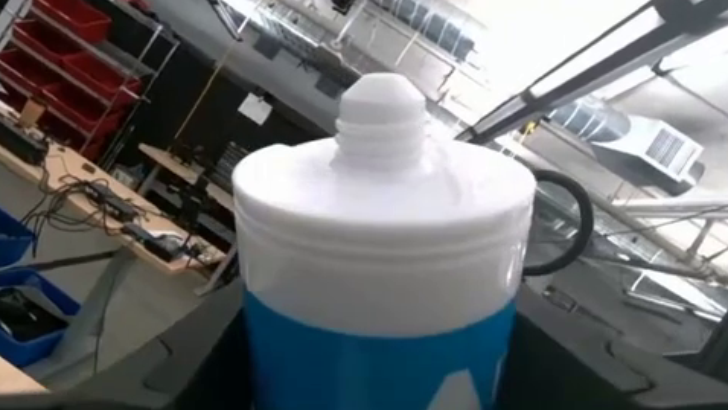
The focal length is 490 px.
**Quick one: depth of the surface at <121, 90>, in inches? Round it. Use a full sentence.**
The camera is separated from the surface at <121, 90> by 164 inches.

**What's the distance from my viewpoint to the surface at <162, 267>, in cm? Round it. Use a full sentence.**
The surface at <162, 267> has a depth from the camera of 167 centimeters.

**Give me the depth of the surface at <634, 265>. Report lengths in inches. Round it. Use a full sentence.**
Measured from the camera, the surface at <634, 265> is 185 inches away.

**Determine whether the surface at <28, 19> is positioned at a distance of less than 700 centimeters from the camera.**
yes

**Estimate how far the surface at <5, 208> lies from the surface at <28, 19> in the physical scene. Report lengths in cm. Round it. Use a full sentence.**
Measured point to point, the surface at <28, 19> and the surface at <5, 208> are 206 centimeters apart.

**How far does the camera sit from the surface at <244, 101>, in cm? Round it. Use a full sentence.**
The z-distance from the camera to the surface at <244, 101> is 465 centimeters.

